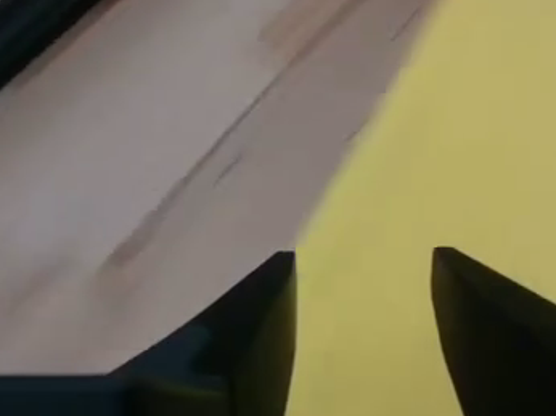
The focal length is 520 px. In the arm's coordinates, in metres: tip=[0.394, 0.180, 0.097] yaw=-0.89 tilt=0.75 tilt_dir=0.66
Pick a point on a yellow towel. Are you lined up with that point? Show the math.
Yellow towel: pixel (486, 171)
Where the gripper would land, going straight down: (335, 331)
Offset right in the image ≈ 0.066 m
Offset up in the image ≈ 0.067 m
Image right, in the arm's axes = (cos(yaw), sin(yaw)) = (cos(-0.89), sin(-0.89)) = (0.629, -0.777)
Image up, in the arm's axes = (-sin(yaw), cos(yaw)) = (0.777, 0.629)
Move = offset right · image right + offset up · image up = 0.066 · (0.629, -0.777) + 0.067 · (0.777, 0.629) = (0.094, -0.009) m
Goal = tip + move = (0.394, 0.180) + (0.094, -0.009) = (0.488, 0.171) m
Length of the move = √(0.094² + (-0.009)²) = 0.094 m
Lined up (within 0.02 m)? 0.094 ≥ 0.02, so no
